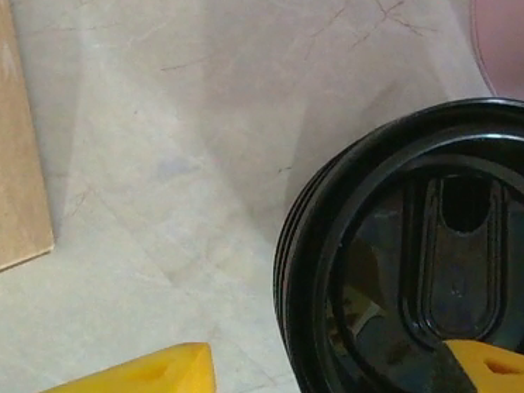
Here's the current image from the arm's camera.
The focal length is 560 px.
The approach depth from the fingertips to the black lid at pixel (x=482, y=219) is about 5.0 centimeters.
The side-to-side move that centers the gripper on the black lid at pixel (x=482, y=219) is 3.9 centimeters to the right.
